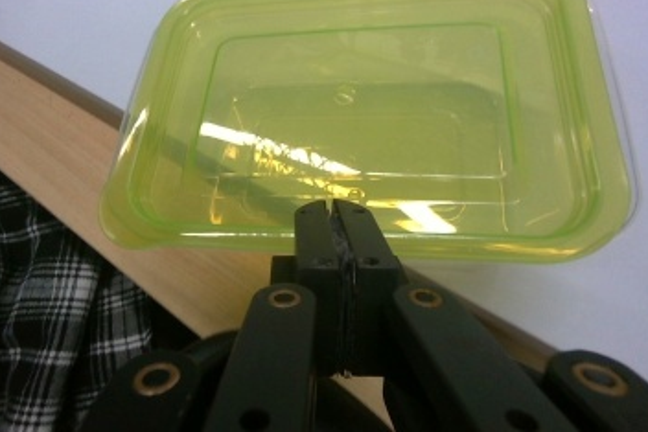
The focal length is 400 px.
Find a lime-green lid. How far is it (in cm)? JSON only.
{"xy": [405, 102], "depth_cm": 19.4}
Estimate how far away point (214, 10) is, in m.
0.23
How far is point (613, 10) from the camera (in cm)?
19.1
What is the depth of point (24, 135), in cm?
24.7
